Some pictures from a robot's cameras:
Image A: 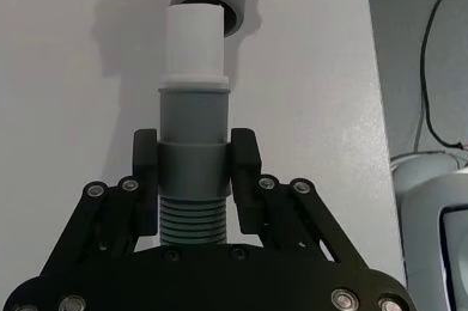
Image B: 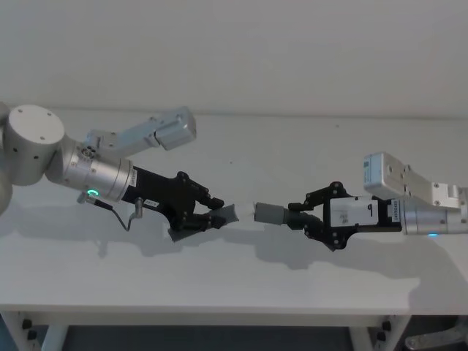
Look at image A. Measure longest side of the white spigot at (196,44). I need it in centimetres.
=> 3.1
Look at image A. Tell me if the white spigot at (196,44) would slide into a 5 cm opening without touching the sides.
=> Yes
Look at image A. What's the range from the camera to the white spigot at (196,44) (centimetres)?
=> 17.2
